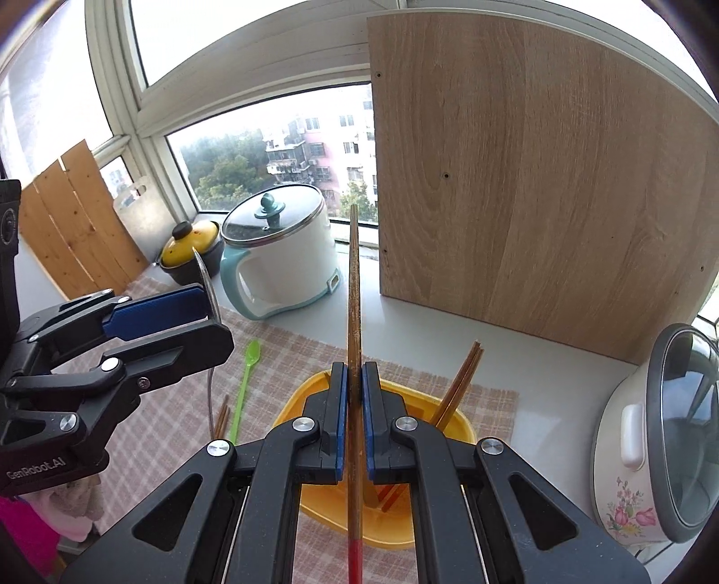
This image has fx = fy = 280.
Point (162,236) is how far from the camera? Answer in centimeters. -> 67.1 cm
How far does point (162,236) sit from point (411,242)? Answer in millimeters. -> 729 mm
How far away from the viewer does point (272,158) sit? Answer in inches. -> 20.0 in
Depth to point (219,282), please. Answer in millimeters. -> 536 mm
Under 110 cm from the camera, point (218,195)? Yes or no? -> yes
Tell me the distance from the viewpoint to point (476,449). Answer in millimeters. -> 66 mm
